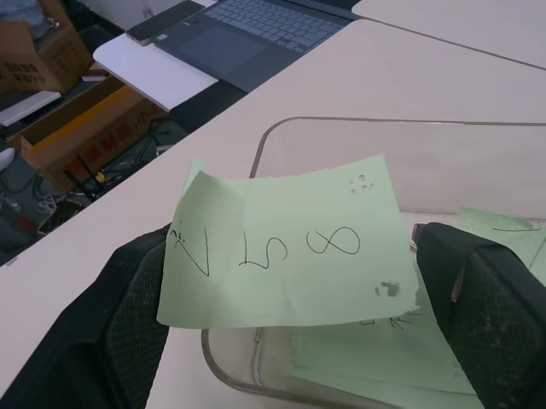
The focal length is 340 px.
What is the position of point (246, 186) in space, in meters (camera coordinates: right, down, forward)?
(-0.009, -0.007, 0.113)

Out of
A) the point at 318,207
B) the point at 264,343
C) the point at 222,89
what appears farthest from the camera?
the point at 222,89

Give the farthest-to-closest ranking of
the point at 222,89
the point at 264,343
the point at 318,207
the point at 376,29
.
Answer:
1. the point at 222,89
2. the point at 376,29
3. the point at 264,343
4. the point at 318,207

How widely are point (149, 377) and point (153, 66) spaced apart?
0.569 metres

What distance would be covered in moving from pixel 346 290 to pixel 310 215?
0.028 m

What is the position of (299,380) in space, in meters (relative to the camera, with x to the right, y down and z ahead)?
(0.009, 0.065, 0.125)

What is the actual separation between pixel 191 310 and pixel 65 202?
47.06 inches

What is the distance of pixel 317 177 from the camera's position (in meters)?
0.114

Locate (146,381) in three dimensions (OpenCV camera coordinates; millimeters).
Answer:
(-27, 37, 70)

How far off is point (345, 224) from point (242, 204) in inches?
1.26

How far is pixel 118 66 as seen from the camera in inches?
22.00

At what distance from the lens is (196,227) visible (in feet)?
0.304

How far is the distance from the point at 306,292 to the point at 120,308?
0.146 feet

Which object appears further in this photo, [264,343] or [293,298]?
[264,343]

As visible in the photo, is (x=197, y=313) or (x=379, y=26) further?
(x=379, y=26)

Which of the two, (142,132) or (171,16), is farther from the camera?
(142,132)

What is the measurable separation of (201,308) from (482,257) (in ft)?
0.209

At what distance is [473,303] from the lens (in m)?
0.069

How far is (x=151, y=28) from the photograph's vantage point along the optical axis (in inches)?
23.74

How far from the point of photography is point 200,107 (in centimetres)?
46.8

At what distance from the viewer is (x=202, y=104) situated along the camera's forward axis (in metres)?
0.473

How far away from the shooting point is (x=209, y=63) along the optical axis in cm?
52.4

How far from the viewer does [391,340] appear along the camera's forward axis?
0.125m
